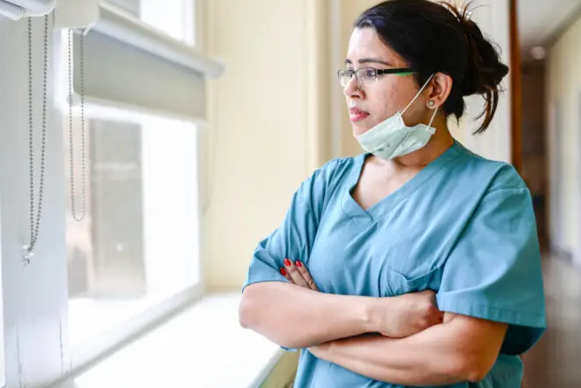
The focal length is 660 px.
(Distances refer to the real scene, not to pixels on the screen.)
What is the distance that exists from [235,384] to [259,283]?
0.42 meters

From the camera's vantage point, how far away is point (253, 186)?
8.72 ft

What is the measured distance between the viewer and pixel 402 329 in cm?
110

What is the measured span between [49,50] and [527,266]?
109 centimetres

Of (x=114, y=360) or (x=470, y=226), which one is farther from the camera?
(x=114, y=360)

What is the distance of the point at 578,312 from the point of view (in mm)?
5854

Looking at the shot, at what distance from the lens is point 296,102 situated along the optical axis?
2603 millimetres

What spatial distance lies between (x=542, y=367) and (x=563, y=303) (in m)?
2.17

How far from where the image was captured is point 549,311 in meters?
5.78

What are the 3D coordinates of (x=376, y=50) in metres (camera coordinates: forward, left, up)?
(1.20, -0.15, 0.26)

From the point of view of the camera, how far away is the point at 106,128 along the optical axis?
85.0 inches

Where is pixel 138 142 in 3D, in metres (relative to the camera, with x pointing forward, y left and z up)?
(2.43, 0.56, 0.19)

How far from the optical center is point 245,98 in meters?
2.64

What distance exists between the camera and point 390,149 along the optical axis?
124 centimetres

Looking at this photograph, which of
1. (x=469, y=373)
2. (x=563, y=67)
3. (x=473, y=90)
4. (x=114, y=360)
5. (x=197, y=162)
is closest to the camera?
(x=469, y=373)

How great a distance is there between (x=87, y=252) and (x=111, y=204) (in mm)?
279

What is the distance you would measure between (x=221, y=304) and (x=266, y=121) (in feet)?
2.42

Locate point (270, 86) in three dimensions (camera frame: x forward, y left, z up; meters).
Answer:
(2.62, 0.08, 0.42)

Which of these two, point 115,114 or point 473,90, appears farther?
point 115,114

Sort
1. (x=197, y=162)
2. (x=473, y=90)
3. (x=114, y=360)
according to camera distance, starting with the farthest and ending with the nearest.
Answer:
1. (x=197, y=162)
2. (x=114, y=360)
3. (x=473, y=90)

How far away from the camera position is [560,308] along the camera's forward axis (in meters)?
5.96

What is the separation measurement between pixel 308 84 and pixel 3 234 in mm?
1513

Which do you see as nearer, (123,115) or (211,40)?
(123,115)
